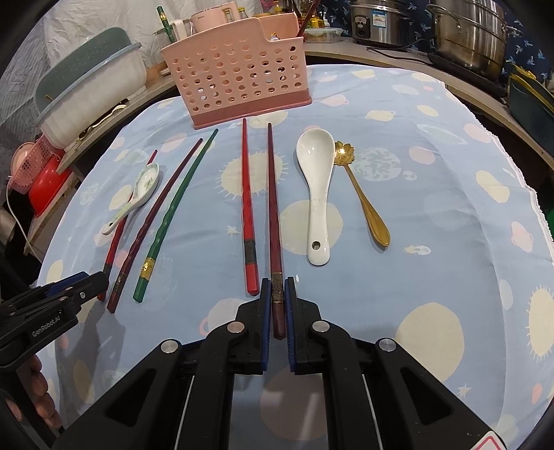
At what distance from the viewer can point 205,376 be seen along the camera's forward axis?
0.048 meters

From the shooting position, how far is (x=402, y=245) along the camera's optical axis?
13.2cm

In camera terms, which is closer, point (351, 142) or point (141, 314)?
point (141, 314)

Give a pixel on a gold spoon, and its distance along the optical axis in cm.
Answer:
[360,194], 16.4 cm

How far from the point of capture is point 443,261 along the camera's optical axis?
11.6 cm

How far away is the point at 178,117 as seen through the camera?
0.331 metres

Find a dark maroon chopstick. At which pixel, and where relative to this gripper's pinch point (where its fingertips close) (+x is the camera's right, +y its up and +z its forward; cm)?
(274, 208), offset (-0.5, 5.6, 4.2)

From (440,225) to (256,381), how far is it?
0.548 ft

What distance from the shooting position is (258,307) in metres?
0.089

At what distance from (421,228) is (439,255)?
0.082 ft

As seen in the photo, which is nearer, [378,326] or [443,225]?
[378,326]

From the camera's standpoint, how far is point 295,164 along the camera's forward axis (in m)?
0.198

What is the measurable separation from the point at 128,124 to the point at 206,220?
0.460m

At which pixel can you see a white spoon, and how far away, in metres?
[319, 187], 0.174 metres

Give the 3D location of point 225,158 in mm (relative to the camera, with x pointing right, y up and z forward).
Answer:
(-59, 83, 226)

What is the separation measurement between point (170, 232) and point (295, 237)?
0.114 metres

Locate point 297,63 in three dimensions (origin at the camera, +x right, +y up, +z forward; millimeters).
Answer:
(26, 226, 221)

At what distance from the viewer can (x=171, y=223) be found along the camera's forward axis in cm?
18.7

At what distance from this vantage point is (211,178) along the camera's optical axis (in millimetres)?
211

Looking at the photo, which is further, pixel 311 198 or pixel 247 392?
pixel 311 198
